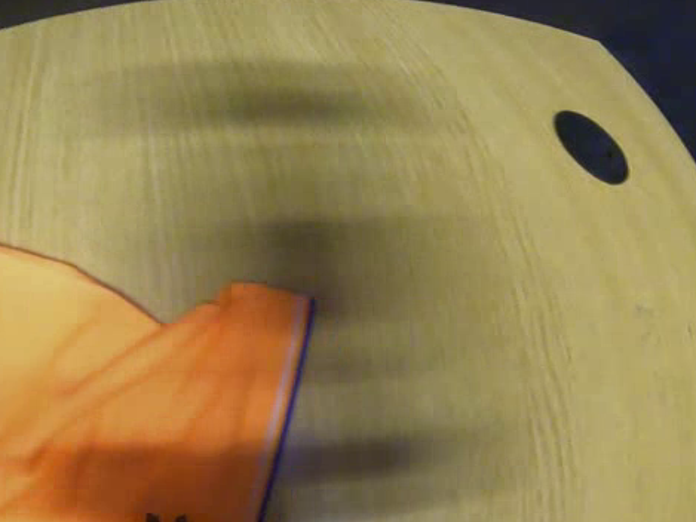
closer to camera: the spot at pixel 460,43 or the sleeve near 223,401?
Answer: the sleeve near 223,401
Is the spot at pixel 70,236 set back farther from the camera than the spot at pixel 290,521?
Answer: yes
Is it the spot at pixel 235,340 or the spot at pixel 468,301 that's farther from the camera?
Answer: the spot at pixel 468,301
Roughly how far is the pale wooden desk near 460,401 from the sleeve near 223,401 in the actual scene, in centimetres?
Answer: 8.6 cm
